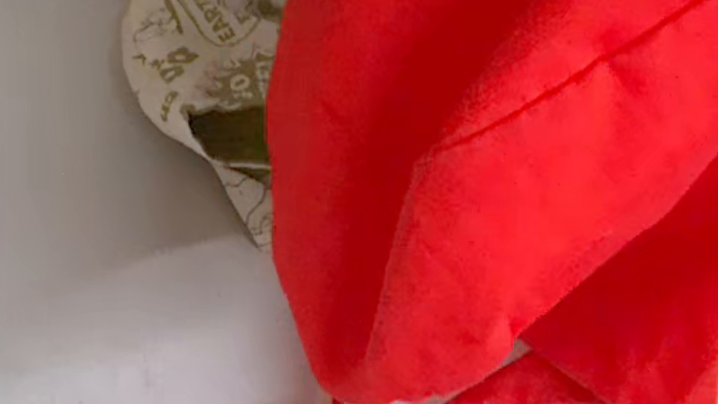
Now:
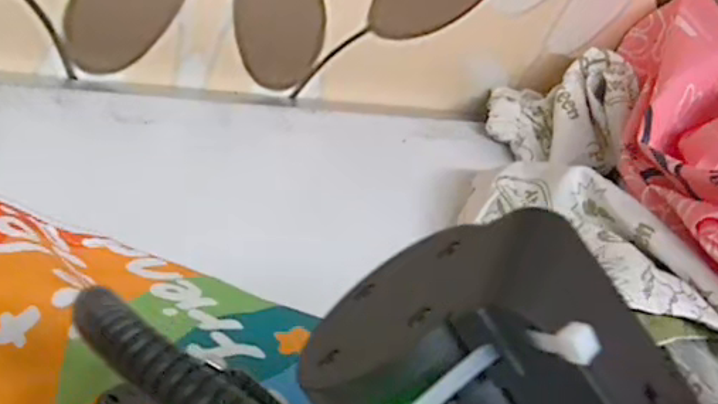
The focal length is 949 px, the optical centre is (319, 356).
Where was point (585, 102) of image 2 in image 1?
out of view
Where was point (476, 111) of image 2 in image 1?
out of view
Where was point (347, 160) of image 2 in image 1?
out of view
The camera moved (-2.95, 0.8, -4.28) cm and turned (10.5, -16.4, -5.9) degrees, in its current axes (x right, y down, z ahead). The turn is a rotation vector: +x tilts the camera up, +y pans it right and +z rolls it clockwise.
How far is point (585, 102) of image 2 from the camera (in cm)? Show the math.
Match in image 1: out of view, so can't triangulate
Estimated depth ≈ 71.4 cm
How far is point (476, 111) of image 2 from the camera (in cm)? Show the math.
Match in image 1: out of view, so can't triangulate
Estimated depth ≈ 75.9 cm
